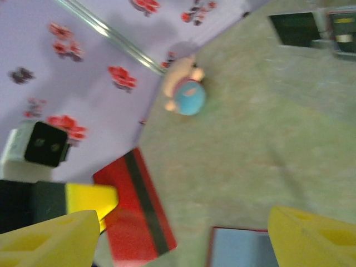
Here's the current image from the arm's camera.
Question: gripper axis vs the red card at 136,213: inside 0.03 metres?
Answer: No

Question: After going 0.09 metres forward, am I still short of the red card at 136,213?
Answer: No

